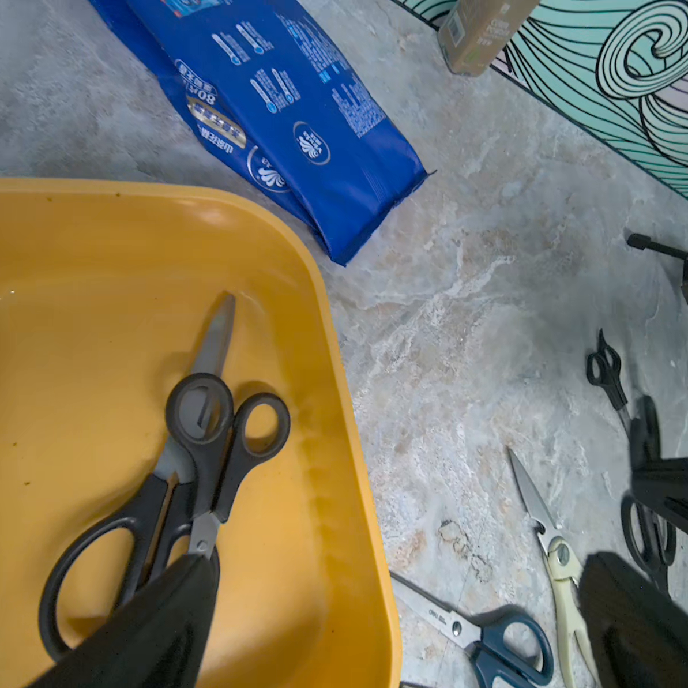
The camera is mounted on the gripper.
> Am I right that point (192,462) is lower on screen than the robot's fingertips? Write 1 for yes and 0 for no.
0
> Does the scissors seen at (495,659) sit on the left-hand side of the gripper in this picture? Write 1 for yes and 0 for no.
0
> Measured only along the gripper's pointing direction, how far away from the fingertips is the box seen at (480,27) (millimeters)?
350 mm
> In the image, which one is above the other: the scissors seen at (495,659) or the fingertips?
the fingertips
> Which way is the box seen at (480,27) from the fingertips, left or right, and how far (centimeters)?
7.1 cm to the right
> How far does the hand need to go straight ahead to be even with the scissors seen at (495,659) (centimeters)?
8.4 cm
